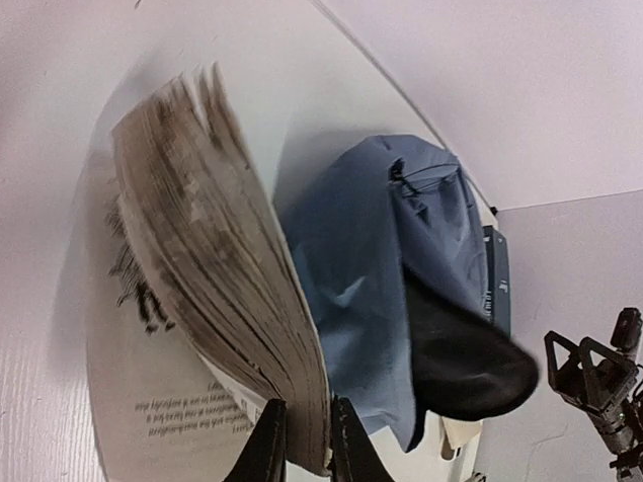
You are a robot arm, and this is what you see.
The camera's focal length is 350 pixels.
how much behind point x=168, y=416 is point x=374, y=33
I need it in cm. Round it.
Answer: 26 cm
which one closer to camera, point x=570, y=408 or point x=551, y=310?
Answer: point x=570, y=408
Guess how far point x=215, y=466 is from the lens. I need it in cm. Round it.
Answer: 24 cm
So how far away from us is point x=581, y=262 in this picture (cm)? Round it.
Answer: 73 cm
Find the distance between point x=570, y=408 and point x=581, y=262. I need it in cm. Round it.
Answer: 37 cm
does point x=267, y=454 sit further than 2.9 cm away from the lens
(yes/no)
Answer: yes
